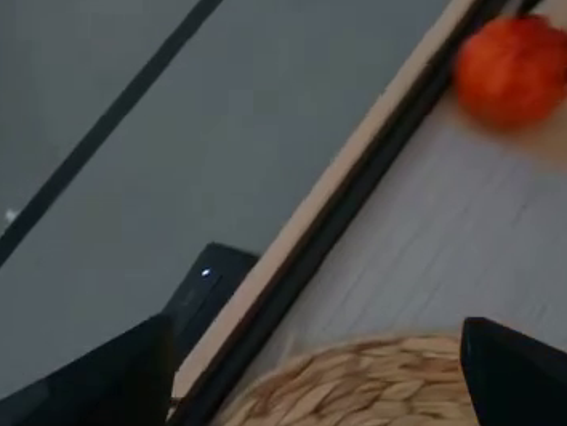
For a straight-on approach to the red fruit at (514, 58), what lateral and vertical repositioning does the gripper need first? Use a full sentence.
Answer:
Relative to where the gripper currently aims, the red fruit at (514, 58) lies 14.5 centimetres right and 6.1 centimetres up.
How far must I push the gripper forward so the fingertips line up with the red fruit at (514, 58)? Use a full sentence.
Answer:
Along the tool axis, the red fruit at (514, 58) sits beyond the tool tip by 27.4 centimetres.
